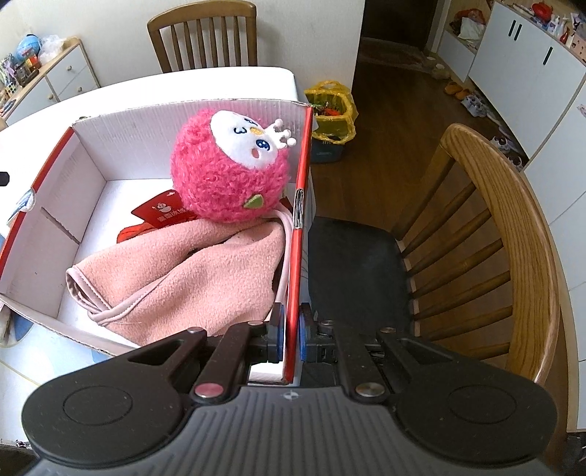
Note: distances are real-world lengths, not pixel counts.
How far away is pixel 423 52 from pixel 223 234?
2.93 m

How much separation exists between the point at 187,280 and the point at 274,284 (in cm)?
6.5

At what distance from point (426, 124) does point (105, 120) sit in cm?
176.1

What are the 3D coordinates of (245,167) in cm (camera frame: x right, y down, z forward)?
(-3.1, -5.3, 18.2)

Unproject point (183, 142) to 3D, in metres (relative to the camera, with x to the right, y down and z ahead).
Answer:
(-0.079, -0.075, 0.182)

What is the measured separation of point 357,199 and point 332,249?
0.58 metres

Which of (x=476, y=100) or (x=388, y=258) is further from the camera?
(x=476, y=100)

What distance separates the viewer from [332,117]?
1.03m

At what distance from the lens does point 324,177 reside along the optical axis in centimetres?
122.8

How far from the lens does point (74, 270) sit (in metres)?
0.17

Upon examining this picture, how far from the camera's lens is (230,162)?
0.18 meters

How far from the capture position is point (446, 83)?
179.2cm

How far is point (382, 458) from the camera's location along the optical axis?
0.04 m

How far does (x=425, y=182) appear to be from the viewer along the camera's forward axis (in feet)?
1.58

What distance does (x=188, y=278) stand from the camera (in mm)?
191

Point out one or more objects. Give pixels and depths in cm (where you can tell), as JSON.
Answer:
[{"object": "carton", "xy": [299, 205]}, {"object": "red tag", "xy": [161, 212], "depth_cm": 21.7}]

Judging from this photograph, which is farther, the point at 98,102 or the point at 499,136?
the point at 499,136

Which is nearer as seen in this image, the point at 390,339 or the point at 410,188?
the point at 390,339
